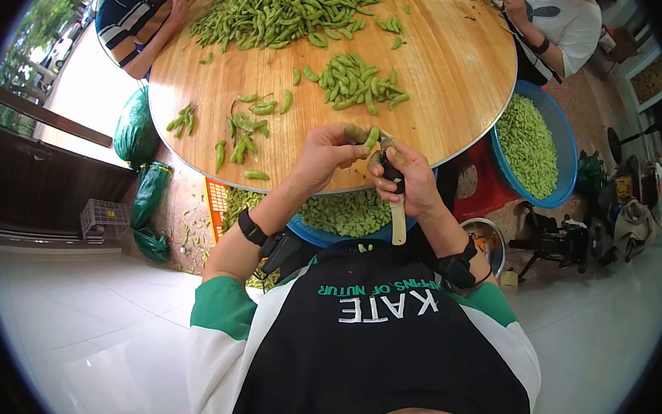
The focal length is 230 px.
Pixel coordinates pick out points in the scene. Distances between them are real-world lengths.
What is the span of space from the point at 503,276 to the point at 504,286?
2.46 inches

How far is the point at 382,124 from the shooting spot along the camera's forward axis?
0.40 meters

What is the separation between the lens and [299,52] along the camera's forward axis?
1.402 ft

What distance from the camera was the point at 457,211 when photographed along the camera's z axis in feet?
3.13

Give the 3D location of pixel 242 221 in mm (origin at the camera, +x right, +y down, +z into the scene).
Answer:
(-133, 22, 329)

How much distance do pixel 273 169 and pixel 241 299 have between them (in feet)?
0.77

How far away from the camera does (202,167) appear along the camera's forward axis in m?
0.43

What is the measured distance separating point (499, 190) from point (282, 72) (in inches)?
28.66

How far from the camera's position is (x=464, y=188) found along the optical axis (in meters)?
1.10

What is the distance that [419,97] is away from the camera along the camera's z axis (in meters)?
0.40

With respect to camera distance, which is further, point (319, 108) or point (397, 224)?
point (319, 108)

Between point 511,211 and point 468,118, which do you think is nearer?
point 468,118

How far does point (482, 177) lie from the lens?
675 mm

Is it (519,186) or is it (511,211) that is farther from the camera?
(511,211)

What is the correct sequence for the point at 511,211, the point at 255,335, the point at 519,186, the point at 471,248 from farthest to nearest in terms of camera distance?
1. the point at 511,211
2. the point at 519,186
3. the point at 471,248
4. the point at 255,335

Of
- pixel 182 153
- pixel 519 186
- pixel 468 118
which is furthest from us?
pixel 519 186

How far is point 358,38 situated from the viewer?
41.6 cm

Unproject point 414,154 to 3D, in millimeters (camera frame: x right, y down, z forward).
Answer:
(118, -73, 309)

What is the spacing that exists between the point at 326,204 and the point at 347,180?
0.640 ft

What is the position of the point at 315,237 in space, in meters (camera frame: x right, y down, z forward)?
(-0.036, 0.070, 0.529)

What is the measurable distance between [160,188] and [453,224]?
167.8cm

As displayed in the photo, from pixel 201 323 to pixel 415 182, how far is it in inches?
12.92

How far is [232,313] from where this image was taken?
0.24m
